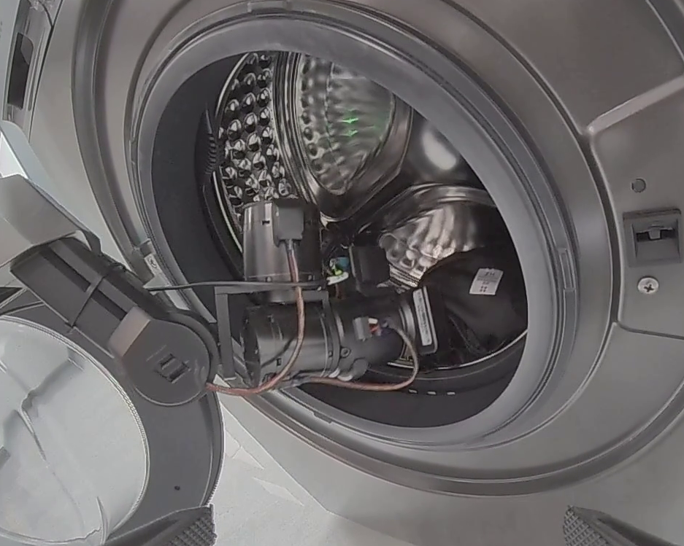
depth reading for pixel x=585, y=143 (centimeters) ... 11.4
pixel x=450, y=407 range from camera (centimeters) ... 27.3
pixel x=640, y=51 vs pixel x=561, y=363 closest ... pixel x=640, y=51
